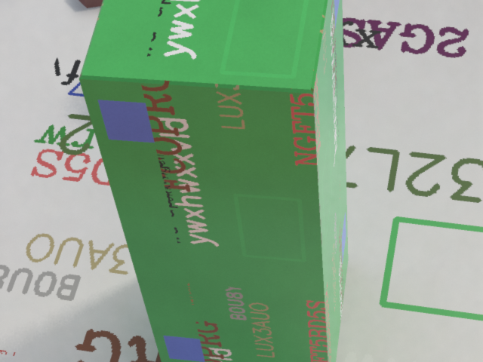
The photo places the surface at (256,113) at a depth of 14 inches.
Comparing how far the surface at (312,202) and the surface at (204,349) are from the camera, the farther is the surface at (204,349).
In this image, the depth of the surface at (183,194) is roughly 15 inches.
The real-world distance between the surface at (256,113) and the surface at (199,245) is approximately 3 inches.
The distance from the camera to the surface at (337,206) is 18 inches.
The surface at (238,354) sits 18 inches from the camera.
From the viewpoint of this photo, the surface at (199,245) is 16 inches away.
